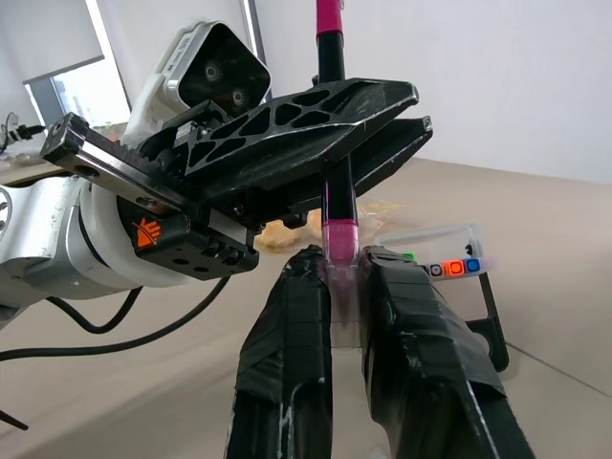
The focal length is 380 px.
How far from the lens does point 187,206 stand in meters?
0.120

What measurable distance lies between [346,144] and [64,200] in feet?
0.477

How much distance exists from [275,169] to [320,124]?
1.7 cm

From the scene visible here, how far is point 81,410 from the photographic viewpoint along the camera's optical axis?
282mm

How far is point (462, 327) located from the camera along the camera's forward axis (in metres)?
0.065

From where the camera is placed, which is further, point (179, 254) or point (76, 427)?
point (76, 427)

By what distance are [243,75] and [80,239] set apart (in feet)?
0.345

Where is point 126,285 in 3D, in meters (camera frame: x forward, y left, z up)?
(0.179, 0.084, -0.027)

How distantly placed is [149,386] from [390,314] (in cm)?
28.9

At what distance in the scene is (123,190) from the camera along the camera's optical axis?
4.45 inches

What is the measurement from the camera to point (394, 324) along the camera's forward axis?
0.208 ft

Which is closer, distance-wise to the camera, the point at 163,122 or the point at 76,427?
the point at 163,122

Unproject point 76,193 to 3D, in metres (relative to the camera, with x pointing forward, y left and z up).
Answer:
(0.171, 0.104, 0.016)

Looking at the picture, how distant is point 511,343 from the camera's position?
10.88 inches

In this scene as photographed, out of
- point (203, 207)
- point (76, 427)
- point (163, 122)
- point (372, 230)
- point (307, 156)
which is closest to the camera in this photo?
point (307, 156)

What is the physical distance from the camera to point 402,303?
6.7 centimetres

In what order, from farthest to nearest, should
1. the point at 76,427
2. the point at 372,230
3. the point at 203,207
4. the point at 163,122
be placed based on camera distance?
1. the point at 372,230
2. the point at 76,427
3. the point at 163,122
4. the point at 203,207

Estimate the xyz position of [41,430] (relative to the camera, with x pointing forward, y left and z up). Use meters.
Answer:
(0.270, 0.190, -0.148)

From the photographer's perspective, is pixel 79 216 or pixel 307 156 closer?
pixel 307 156

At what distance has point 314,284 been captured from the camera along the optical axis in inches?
3.01

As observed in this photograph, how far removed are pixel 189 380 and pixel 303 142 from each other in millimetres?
257

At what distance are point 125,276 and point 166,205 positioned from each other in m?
0.064

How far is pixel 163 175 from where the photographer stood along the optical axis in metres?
0.117
